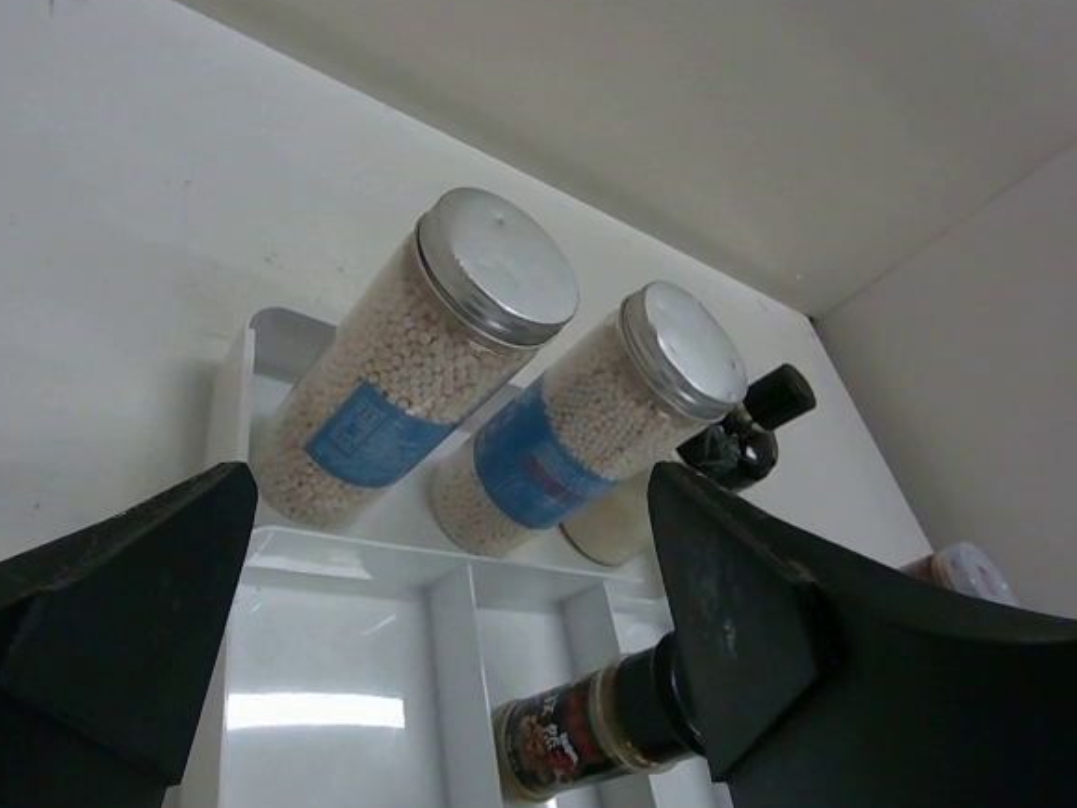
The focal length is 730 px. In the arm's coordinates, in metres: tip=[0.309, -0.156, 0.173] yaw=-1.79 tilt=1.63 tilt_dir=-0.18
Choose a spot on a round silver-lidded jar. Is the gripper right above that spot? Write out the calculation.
Round silver-lidded jar: pixel (478, 290)
Where the gripper would land: (190, 711)
Gap right in the image ≈ 0.013 m
Gap up in the image ≈ 0.080 m
Image right, in the arm's axes = (cos(yaw), sin(yaw)) = (cos(-1.79), sin(-1.79)) = (-0.217, -0.976)
Image up, in the arm's axes = (-sin(yaw), cos(yaw)) = (0.976, -0.217)
Move = gap right · image right + gap up · image up = 0.013 · (-0.217, -0.976) + 0.080 · (0.976, -0.217) = (0.075, -0.030) m
Target = tip + move = (0.309, -0.156) + (0.075, -0.030) = (0.384, -0.186) m
Distance to move = √(0.075² + (-0.030)²) = 0.081 m
Lined up (within 0.02 m)? 0.081 ≥ 0.02, so no
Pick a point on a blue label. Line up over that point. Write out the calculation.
Blue label: pixel (532, 476)
Where the gripper would land: (190, 711)
Gap right in the image ≈ 0.098 m
Gap up in the image ≈ 0.099 m
Image right, in the arm's axes = (cos(yaw), sin(yaw)) = (cos(-1.79), sin(-1.79)) = (-0.217, -0.976)
Image up, in the arm's axes = (-sin(yaw), cos(yaw)) = (0.976, -0.217)
Move = gap right · image right + gap up · image up = 0.098 · (-0.217, -0.976) + 0.099 · (0.976, -0.217) = (0.075, -0.117) m
Target = tip + move = (0.309, -0.156) + (0.075, -0.117) = (0.384, -0.273) m
Distance to move = √(0.075² + (-0.117)²) = 0.139 m
Lined up before the move (within 0.02 m)? 0.139 ≥ 0.02, so no
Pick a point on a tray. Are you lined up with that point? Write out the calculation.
Tray: pixel (376, 639)
Where the gripper would land: (190, 711)
Gap right in the image ≈ 0.064 m
Gap up in the image ≈ 0.042 m
Image right, in the arm's axes = (cos(yaw), sin(yaw)) = (cos(-1.79), sin(-1.79)) = (-0.217, -0.976)
Image up, in the arm's axes = (-sin(yaw), cos(yaw)) = (0.976, -0.217)
Move = gap right · image right + gap up · image up = 0.064 · (-0.217, -0.976) + 0.042 · (0.976, -0.217) = (0.027, -0.072) m
Target = tip + move = (0.309, -0.156) + (0.027, -0.072) = (0.336, -0.228) m
Distance to move = √(0.027² + (-0.072)²) = 0.077 m
Lined up (within 0.02 m)? 0.077 ≥ 0.02, so no
